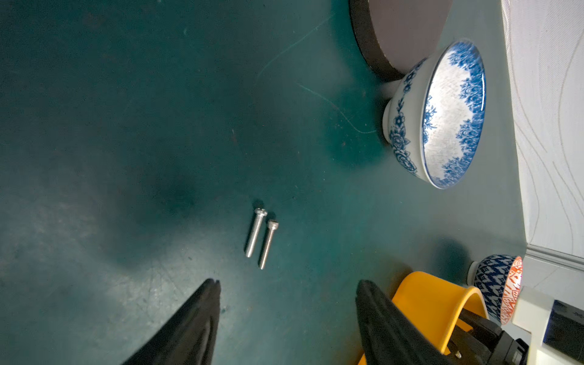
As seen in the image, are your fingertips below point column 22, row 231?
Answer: yes
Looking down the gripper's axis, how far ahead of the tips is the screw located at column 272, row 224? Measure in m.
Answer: 0.056 m
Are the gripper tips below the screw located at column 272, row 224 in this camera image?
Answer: yes
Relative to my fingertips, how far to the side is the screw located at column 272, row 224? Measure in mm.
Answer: 12 mm to the left
